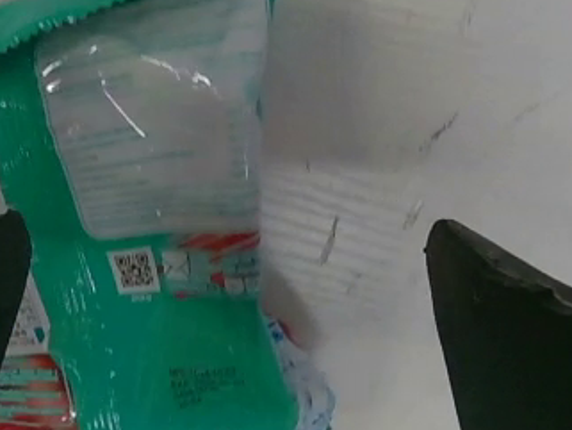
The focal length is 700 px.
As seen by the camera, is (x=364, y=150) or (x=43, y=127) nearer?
(x=43, y=127)

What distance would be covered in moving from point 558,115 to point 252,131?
92mm

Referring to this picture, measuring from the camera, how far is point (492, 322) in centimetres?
11.3

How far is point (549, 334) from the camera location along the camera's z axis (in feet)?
0.301

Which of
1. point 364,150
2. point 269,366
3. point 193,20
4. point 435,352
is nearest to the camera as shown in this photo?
point 193,20

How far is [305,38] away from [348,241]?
6.1 cm

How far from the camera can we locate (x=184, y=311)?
175 mm

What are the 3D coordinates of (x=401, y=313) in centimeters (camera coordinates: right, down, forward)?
(3.5, 2.9, 21.6)

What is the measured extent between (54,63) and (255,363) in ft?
0.284

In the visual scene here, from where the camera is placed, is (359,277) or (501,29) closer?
(501,29)

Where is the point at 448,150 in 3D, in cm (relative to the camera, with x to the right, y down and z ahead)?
(4.5, -1.8, 19.7)

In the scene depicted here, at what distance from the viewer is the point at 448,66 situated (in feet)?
0.617

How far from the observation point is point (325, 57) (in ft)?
0.608

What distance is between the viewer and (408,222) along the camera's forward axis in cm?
20.5

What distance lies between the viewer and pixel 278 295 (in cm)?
21.2

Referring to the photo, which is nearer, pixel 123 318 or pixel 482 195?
pixel 123 318

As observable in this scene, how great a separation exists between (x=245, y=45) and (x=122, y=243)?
5.9 centimetres

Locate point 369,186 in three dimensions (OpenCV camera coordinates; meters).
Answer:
(0.024, -0.008, 0.200)

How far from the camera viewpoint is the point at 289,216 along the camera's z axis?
20.2cm

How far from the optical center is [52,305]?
0.183 meters

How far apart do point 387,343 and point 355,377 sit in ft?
0.050

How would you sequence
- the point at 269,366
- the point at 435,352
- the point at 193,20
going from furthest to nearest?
1. the point at 435,352
2. the point at 269,366
3. the point at 193,20
